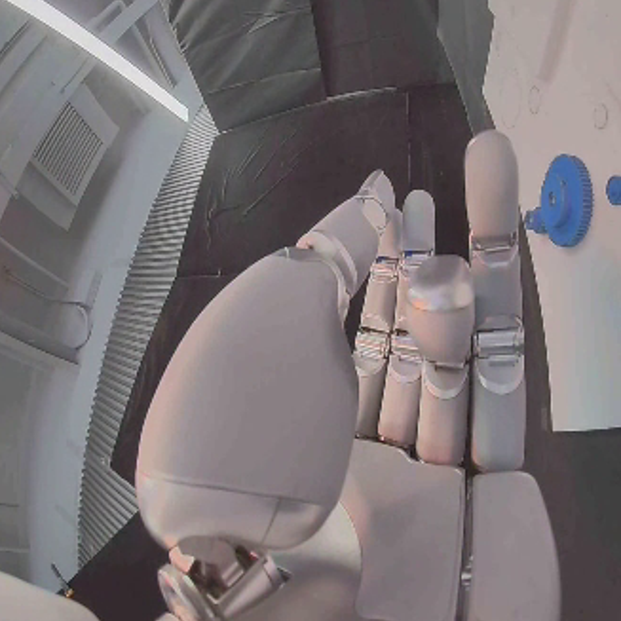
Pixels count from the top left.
The surface at (111, 183) vs the surface at (173, 295): is the first one nearer the camera? Reply YES or NO.

NO

The surface at (424, 160) vs the surface at (114, 458): is the first one nearer the camera? Reply YES or NO.

YES

The surface at (120, 133) vs the surface at (126, 310): is the first one nearer the camera? Reply YES or NO.

NO

Quick one: depth of the surface at (439, 162)? In metres, please.

Somewhere near 0.76 meters.

Please determine how far apart the surface at (120, 133) and the surface at (173, 295) are. In metres, please.

The distance is about 2.14 meters.

